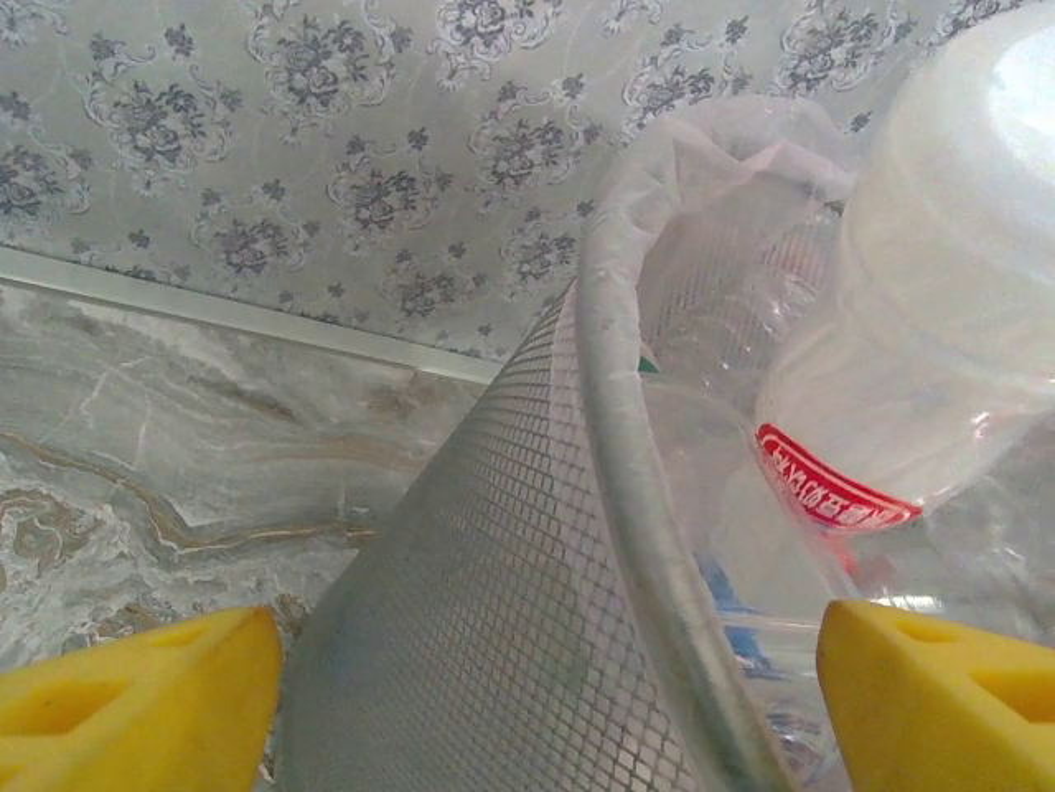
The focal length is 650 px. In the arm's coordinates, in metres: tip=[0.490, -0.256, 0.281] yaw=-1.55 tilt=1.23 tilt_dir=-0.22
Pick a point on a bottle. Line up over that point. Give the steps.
Bottle: at (950, 190)
Going straight down, the gripper lands: below the image
Error right in the image ~ 0.029 m
Error up in the image ~ 0.052 m
Image right, in the arm's axes = (cos(yaw), sin(yaw)) = (cos(-1.55), sin(-1.55)) = (0.021, -1.000)
Image up, in the arm's axes = (-sin(yaw), cos(yaw)) = (1.000, 0.021)
Move = error right * image right + error up * image up = 0.029 * (0.021, -1.000) + 0.052 * (1.000, 0.021) = (0.053, -0.028) m
New position = tip + move = (0.490, -0.256) + (0.053, -0.028) = (0.543, -0.284) m
Distance to move = sqrt(0.053**2 + (-0.028)**2) = 0.060 m
Lined up already (within 0.02 m)? 0.060 >= 0.02, so no
